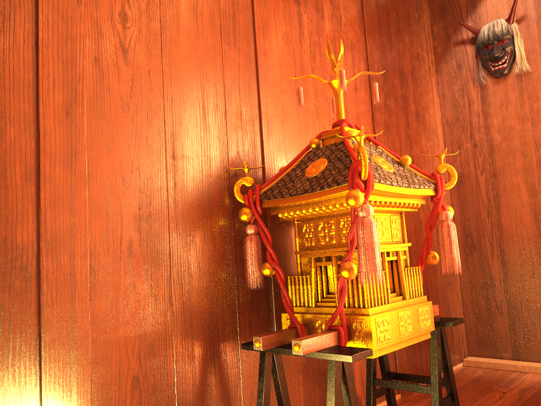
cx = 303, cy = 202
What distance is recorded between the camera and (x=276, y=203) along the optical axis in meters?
1.60

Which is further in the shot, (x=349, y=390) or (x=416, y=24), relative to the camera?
(x=416, y=24)

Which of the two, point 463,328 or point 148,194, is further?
point 463,328

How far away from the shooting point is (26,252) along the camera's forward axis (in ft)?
3.91

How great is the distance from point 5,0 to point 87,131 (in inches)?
15.2

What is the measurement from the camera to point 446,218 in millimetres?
1682

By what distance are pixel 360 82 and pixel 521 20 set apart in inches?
44.7

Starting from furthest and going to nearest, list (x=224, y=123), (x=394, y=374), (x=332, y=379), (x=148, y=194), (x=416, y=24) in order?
(x=416, y=24) → (x=394, y=374) → (x=224, y=123) → (x=148, y=194) → (x=332, y=379)

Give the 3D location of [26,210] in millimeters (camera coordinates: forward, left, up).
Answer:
(1203, 714, -20)

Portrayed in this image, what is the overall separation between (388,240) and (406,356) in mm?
1035

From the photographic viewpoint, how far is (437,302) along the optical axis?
2.71 m

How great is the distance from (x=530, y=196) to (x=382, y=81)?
3.55 ft

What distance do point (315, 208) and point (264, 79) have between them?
660 millimetres

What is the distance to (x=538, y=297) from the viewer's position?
264cm

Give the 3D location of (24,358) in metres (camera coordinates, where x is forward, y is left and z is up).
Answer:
(1.16, 0.69, -0.38)

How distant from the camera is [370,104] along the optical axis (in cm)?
247

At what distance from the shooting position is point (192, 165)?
160cm

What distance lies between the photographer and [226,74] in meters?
1.77

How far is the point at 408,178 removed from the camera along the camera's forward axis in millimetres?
1605

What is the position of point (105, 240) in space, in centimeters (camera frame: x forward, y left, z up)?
(134, 57, -11)

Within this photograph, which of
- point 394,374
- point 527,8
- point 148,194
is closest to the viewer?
point 148,194

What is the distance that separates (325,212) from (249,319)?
1.62ft

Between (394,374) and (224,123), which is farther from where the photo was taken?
(394,374)
